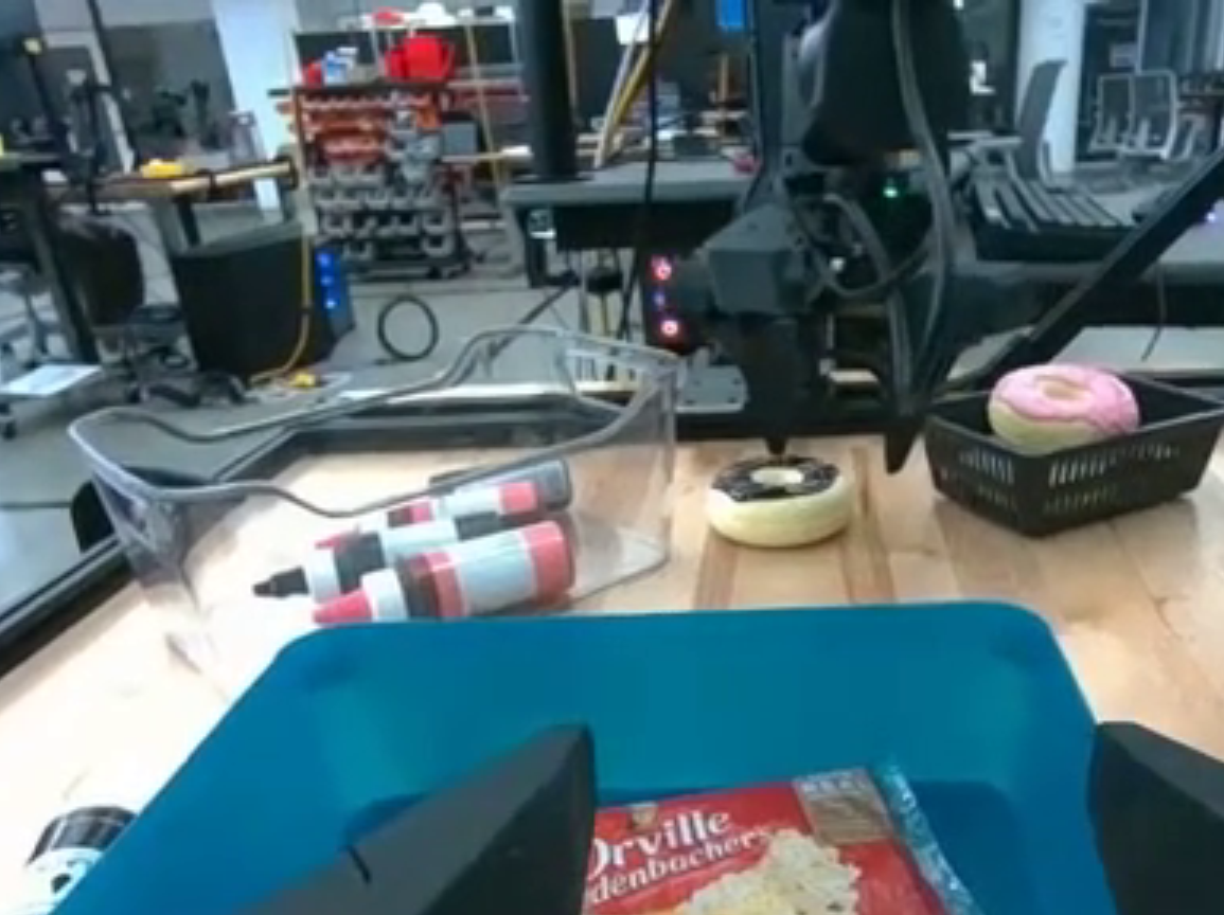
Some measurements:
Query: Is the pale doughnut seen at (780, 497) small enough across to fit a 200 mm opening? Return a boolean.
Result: True
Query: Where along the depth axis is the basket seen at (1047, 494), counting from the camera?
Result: Estimated at 54.8 cm.
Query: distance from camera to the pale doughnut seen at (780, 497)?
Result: Maybe 55.8 cm.
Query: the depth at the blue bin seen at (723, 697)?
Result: 35.6 cm, roughly.
